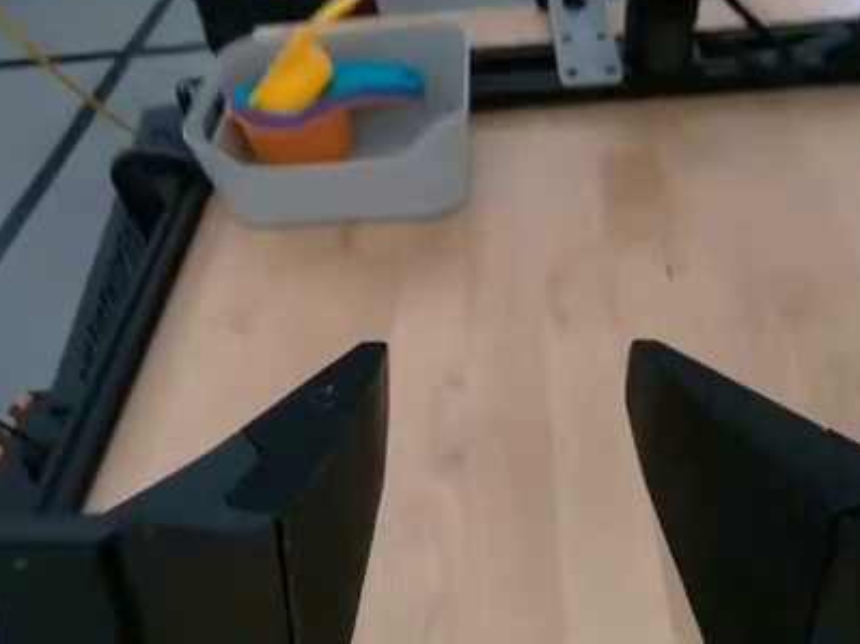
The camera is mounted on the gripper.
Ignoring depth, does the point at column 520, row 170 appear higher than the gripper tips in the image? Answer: Yes.
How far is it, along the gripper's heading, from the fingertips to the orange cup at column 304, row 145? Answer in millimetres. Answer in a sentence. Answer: Moving straight along its axis, the tool tip reaches the level of the orange cup at column 304, row 145 after 415 millimetres.
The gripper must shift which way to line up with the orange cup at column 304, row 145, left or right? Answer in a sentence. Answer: Relative to the gripper, the orange cup at column 304, row 145 is on the left.
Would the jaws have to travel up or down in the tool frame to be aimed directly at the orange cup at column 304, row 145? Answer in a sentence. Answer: In the tool frame, pointing straight at the orange cup at column 304, row 145 requires the gripper to move down.
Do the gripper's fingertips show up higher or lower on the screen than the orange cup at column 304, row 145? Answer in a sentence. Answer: In the image, the gripper's fingertips appear lower than the orange cup at column 304, row 145.
